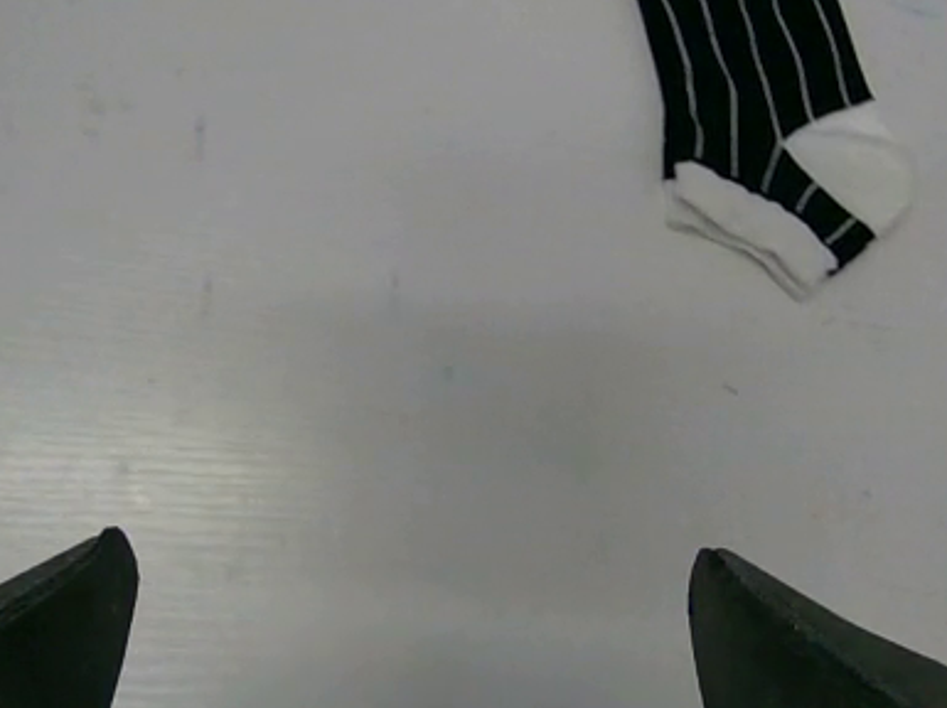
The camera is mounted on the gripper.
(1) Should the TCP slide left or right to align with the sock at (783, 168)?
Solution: right
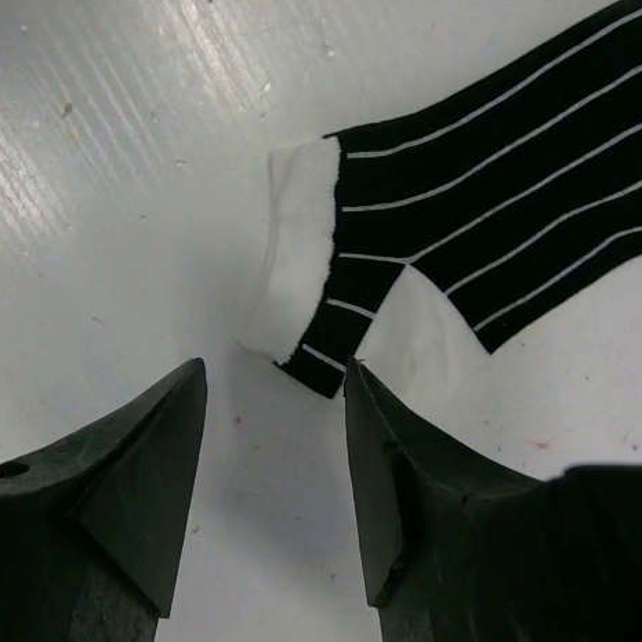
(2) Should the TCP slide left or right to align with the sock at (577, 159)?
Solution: right
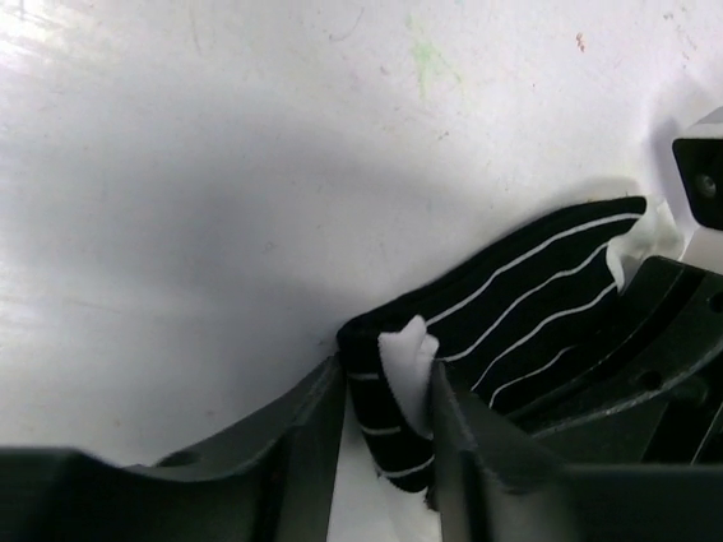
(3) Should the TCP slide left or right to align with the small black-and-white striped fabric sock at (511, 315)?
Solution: right
